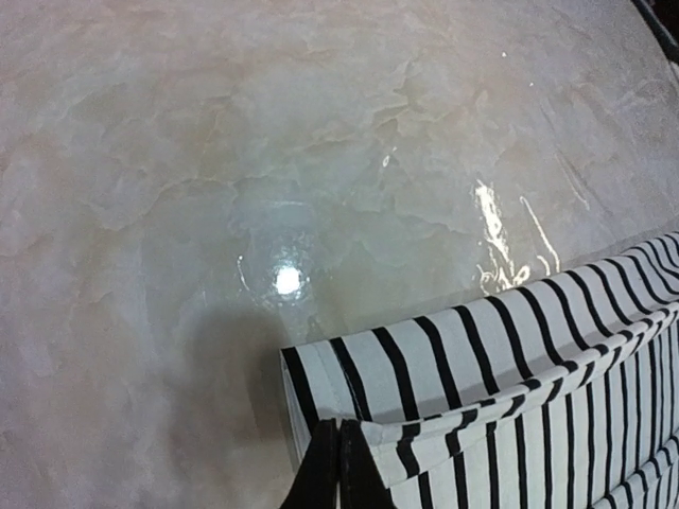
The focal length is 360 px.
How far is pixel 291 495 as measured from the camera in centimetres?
5.8

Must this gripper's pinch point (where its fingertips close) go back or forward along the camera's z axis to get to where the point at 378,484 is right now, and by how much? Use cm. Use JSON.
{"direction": "back", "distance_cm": 3.1}

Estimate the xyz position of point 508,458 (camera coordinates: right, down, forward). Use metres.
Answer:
(0.084, 0.103, 0.143)

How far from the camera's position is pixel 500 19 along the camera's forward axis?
0.208 m

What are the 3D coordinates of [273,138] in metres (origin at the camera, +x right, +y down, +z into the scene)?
(-0.029, -0.050, 0.155)

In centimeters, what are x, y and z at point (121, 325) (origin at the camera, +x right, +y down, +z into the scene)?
(-8.8, 3.1, 12.7)

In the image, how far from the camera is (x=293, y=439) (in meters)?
0.132

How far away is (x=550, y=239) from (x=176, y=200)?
0.189 meters

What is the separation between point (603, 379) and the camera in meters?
0.163

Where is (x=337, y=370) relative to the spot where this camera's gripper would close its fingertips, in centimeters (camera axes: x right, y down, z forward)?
(0.0, -0.5, 4.2)

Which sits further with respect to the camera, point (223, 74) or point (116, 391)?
point (223, 74)

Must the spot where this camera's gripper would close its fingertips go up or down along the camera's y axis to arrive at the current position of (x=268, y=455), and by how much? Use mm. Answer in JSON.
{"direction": "down", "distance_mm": 31}

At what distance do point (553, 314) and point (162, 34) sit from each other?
0.830 feet

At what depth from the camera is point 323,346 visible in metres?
0.137

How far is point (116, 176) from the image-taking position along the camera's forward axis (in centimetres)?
13.8

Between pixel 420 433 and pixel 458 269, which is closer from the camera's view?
pixel 420 433

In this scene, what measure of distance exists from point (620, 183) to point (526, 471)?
200 mm

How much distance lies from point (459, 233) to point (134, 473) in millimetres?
183

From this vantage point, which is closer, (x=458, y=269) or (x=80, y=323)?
(x=80, y=323)

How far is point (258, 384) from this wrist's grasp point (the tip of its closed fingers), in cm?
5.2

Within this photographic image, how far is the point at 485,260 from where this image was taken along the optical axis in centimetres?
16.4

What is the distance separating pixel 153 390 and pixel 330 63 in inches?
6.86

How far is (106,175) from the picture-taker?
0.137 metres

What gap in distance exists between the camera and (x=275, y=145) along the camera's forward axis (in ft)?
0.508

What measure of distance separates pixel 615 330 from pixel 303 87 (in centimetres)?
22.0
